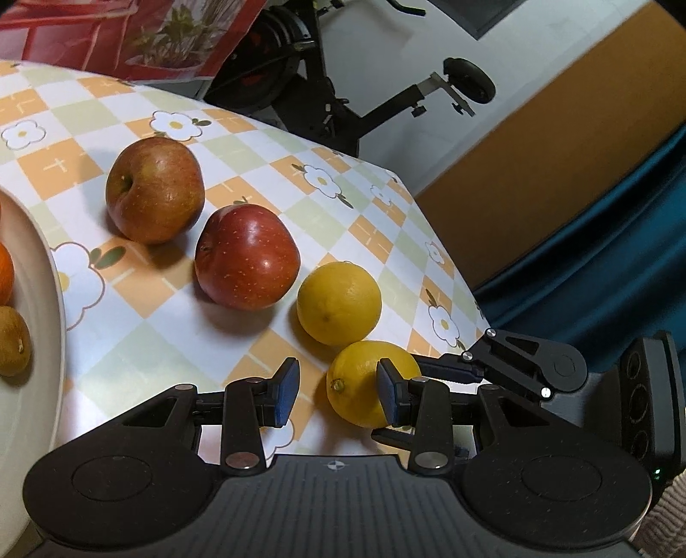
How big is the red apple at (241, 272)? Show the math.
Actual size ≈ 5.5 cm
Endpoints: (228, 307), (267, 209)
Size in pixels = √((267 - 228)² + (307 - 209)²) = 105 px
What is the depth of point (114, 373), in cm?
12.3
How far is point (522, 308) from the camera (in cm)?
71.8
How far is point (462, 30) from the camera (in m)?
0.902
